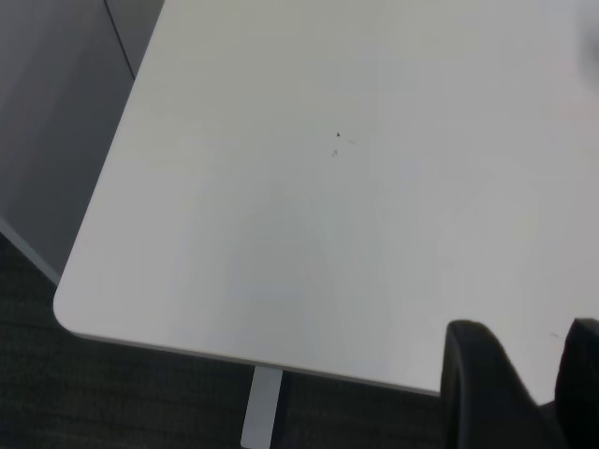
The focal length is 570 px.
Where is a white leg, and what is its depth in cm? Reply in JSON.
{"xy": [260, 412], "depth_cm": 111.7}
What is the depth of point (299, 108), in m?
0.592
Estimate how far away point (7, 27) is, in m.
0.783
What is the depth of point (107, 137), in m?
1.113
